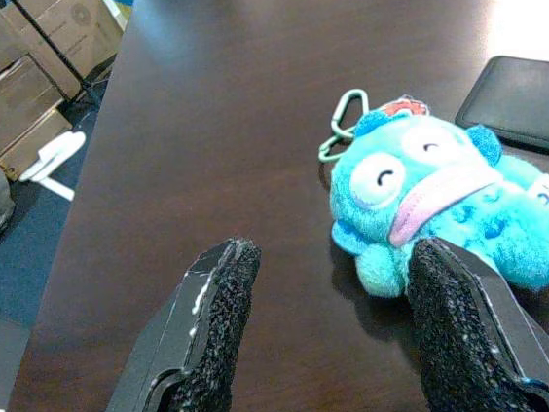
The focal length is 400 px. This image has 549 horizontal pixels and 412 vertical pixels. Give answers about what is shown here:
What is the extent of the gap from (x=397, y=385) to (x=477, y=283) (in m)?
0.077

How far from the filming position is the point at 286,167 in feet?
0.701

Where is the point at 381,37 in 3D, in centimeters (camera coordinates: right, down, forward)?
(6.9, -10.9, 25.2)

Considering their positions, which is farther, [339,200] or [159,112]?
[159,112]

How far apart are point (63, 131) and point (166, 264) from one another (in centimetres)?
155.0

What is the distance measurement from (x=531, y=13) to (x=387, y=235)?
0.180 meters

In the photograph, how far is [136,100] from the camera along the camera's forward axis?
0.999 ft

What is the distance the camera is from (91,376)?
7.20 inches

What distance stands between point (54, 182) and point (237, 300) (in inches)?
59.53

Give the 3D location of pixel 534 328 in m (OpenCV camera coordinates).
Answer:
(0.046, 0.022, 0.068)

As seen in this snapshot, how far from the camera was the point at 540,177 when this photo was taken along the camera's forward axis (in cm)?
14.7

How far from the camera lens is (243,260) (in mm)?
100

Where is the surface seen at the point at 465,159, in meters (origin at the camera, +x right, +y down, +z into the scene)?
(0.071, -0.017, 0.144)

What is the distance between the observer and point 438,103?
0.205m

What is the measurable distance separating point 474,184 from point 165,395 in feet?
0.385

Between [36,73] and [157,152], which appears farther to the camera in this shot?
[36,73]

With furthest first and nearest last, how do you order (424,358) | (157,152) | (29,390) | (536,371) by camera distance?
(157,152)
(29,390)
(424,358)
(536,371)

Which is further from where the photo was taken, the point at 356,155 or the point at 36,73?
the point at 36,73

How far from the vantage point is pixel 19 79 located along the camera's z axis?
1.374m

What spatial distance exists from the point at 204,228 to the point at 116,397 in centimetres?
14.8

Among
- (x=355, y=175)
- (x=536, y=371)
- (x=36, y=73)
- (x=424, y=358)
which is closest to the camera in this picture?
(x=536, y=371)

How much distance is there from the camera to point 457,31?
23.3cm

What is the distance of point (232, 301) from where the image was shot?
0.279 feet
